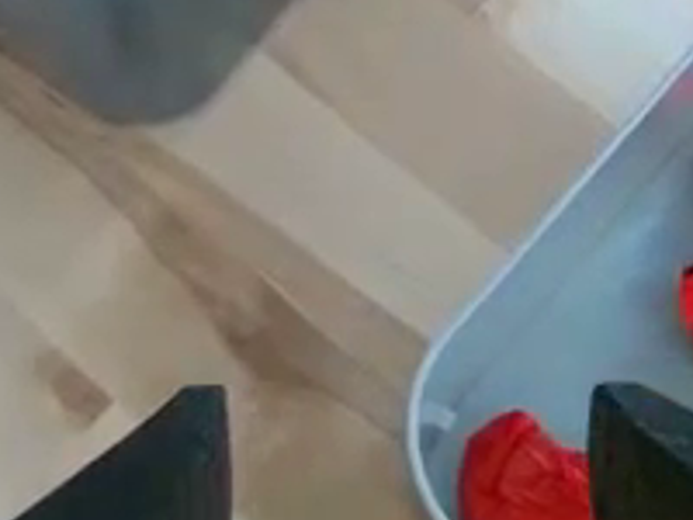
is the camera less than 10 centimeters away from the spot at (403, 261) No
How much is the distance from the spot at (576, 386) to the spot at (330, 32)? Around 10.8 centimeters
depth from camera for the spot at (133, 5) Around 20.9 centimeters
how far the spot at (403, 261) from the spot at (133, 5) Around 9.5 centimeters
The spot at (493, 442) is how far from the camera? Around 24.0 centimeters
please estimate depth for the spot at (576, 386) Around 26.0 centimeters
I'd like to know the distance between the spot at (74, 216) and the spot at (493, 442). Around 11.3 centimeters
At what distance from the camera does the spot at (330, 32) appear? Around 28.9 centimeters
